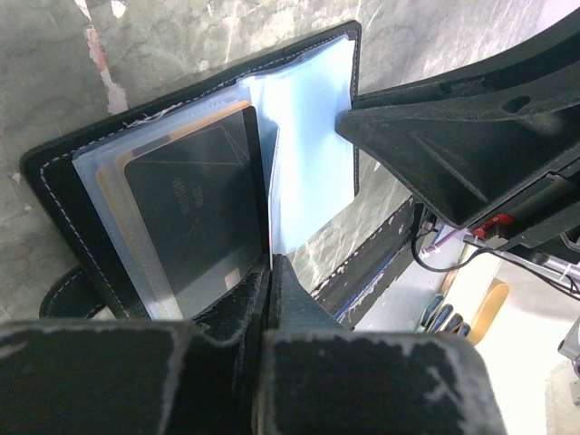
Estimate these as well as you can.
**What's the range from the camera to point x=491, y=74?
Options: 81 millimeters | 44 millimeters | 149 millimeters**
149 millimeters

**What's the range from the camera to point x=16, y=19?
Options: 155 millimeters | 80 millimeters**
80 millimeters

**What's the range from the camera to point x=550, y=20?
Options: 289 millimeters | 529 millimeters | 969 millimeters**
529 millimeters

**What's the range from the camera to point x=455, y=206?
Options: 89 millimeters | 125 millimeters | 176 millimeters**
176 millimeters

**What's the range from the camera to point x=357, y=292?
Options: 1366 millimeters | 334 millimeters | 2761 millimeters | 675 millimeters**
334 millimeters

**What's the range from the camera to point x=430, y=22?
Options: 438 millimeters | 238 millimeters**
238 millimeters

